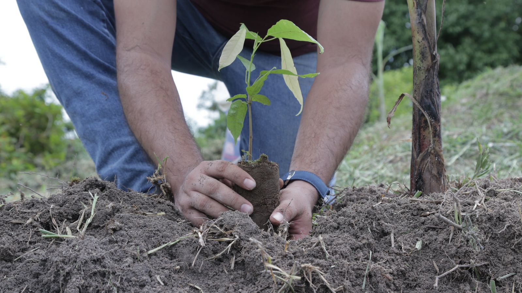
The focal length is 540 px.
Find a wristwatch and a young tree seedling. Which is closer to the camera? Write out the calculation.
Wristwatch: pixel (312, 181), depth ≈ 79.9 cm
Young tree seedling: pixel (258, 83), depth ≈ 68.2 cm
Comparison: 68.2 < 79.9
Answer: young tree seedling
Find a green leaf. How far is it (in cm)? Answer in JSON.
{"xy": [292, 69], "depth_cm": 68.5}
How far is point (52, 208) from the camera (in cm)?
69.5
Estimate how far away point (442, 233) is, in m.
0.65
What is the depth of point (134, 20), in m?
0.94
